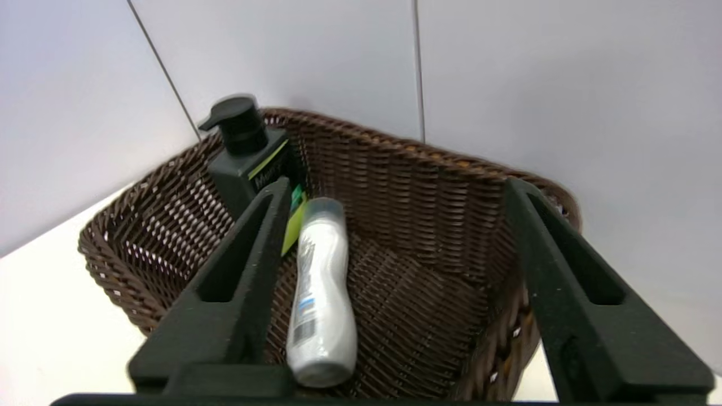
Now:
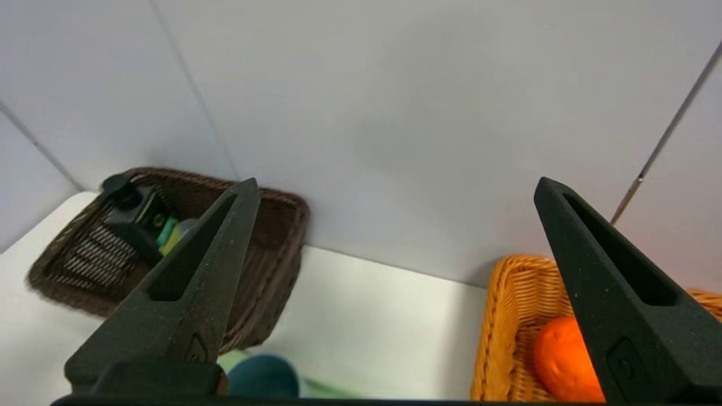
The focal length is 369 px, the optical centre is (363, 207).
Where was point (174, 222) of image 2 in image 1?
[301, 196]
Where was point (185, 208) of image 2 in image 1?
[320, 178]
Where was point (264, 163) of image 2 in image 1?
[500, 99]
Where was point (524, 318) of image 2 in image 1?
out of view
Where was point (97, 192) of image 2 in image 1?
hidden
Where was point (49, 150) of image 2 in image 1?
[178, 85]
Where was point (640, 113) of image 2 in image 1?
out of view
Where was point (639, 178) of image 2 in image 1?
out of view
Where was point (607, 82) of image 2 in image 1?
out of view
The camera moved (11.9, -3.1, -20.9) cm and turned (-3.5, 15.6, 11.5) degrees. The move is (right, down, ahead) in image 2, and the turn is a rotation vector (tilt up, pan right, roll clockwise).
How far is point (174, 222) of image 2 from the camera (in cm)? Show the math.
Match in image 1: (301, 196)
Lens distortion: small
Corrected for the turn = (301, 196) rotated by (3.5, -15.6, -11.5) degrees = (187, 196)
Parallax in y = 196 - 222 = -26 px
Pixels from centre = 196 - 207 = -11 px
Depth = (focal length * move down - pixels from centre * move ahead) / parallax = (369 * (-3.1) - (-11) * (-20.9)) / (-26) = (-1143.9 - 229.9) / (-26) = -1373.8 / (-26) = 52.8 cm
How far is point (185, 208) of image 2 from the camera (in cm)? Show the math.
Match in image 1: (320, 178)
Lens distortion: small
Corrected for the turn = (320, 178) rotated by (3.5, -15.6, -11.5) degrees = (204, 173)
Parallax in y = 173 - 208 = -35 px
Pixels from centre = 173 - 207 = -34 px
Depth = (focal length * move down - pixels from centre * move ahead) / parallax = (369 * (-3.1) - (-34) * (-20.9)) / (-35) = (-1143.9 - 710.6) / (-35) = -1854.5 / (-35) = 53.0 cm
